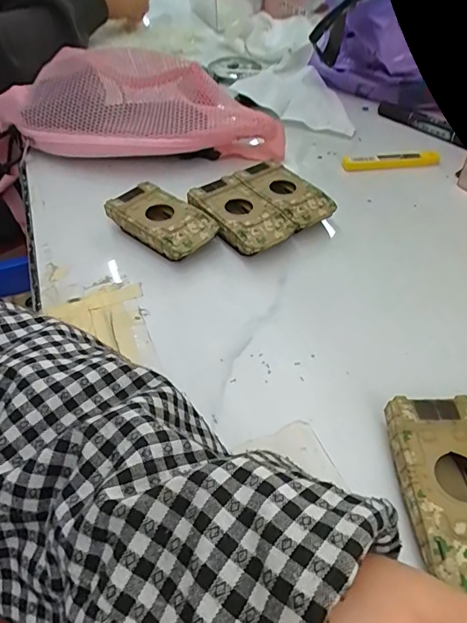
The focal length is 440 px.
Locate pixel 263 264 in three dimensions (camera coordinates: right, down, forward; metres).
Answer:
(0.025, -0.039, 0.365)

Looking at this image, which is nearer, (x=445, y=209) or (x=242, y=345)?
(x=242, y=345)

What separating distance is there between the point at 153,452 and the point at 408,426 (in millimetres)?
149

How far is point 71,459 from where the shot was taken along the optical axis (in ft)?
0.552

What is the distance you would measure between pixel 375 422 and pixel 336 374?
4.0cm

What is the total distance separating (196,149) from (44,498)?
0.381 m

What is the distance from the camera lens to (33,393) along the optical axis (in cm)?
18.9

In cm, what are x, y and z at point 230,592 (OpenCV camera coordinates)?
(-0.1, 7.5, 11.7)

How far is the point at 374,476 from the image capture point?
243 millimetres

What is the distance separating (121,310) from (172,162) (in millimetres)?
208

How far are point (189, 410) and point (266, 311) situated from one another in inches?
5.26

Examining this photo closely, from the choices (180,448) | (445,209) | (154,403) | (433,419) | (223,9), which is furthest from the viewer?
(223,9)

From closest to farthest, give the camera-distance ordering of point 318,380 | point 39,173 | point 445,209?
point 318,380 → point 445,209 → point 39,173

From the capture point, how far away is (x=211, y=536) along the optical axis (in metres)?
0.126

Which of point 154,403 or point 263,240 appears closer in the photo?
point 154,403

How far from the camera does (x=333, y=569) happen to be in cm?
11.2

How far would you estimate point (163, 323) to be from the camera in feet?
1.057

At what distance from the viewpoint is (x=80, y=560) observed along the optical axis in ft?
0.454

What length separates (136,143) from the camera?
440 millimetres

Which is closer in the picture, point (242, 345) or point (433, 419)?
point (433, 419)

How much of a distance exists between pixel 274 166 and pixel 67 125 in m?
0.217

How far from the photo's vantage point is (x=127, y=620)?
125mm

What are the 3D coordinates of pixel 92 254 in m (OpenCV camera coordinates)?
(-0.120, -0.049, 0.375)
